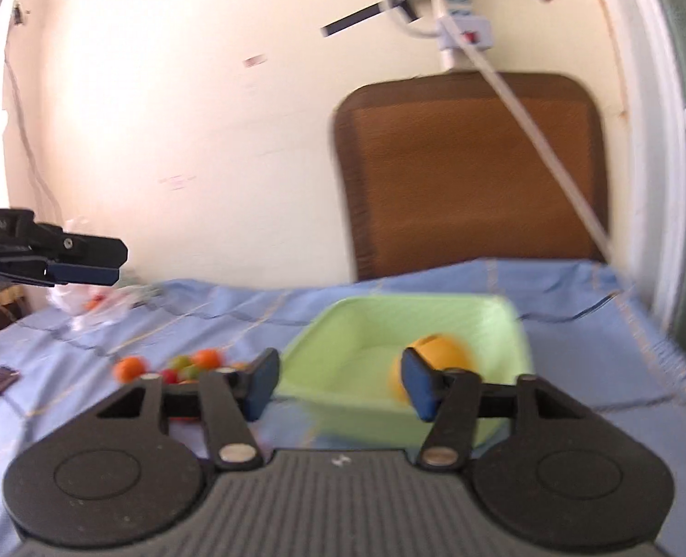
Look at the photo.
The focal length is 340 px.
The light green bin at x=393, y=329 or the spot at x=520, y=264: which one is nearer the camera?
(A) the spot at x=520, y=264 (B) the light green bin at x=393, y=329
(B) the light green bin at x=393, y=329
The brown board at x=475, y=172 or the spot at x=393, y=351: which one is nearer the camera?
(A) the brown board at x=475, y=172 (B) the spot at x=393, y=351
(B) the spot at x=393, y=351
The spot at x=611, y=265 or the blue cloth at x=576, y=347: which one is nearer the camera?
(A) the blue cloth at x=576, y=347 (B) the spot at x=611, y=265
(A) the blue cloth at x=576, y=347
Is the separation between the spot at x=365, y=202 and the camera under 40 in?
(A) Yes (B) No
(A) Yes
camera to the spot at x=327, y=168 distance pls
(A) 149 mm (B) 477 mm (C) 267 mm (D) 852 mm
(B) 477 mm
